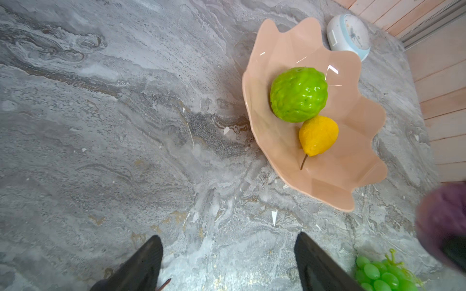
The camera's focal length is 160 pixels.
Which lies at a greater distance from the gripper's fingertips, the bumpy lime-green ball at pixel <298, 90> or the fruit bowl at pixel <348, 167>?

fruit bowl

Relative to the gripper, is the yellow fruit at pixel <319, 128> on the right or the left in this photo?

right

